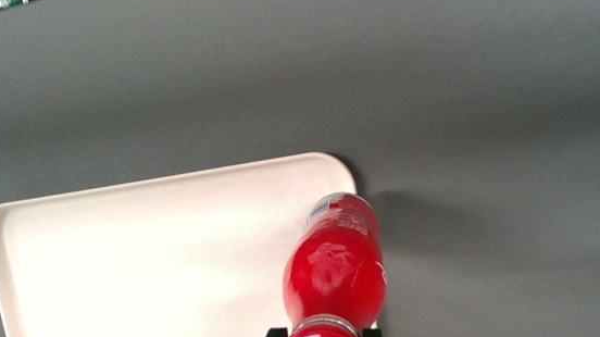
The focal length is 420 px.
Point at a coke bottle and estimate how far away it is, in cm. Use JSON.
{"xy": [333, 274], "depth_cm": 17.8}
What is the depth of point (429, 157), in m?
0.35
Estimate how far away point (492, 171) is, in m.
0.34
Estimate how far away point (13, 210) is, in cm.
41.0
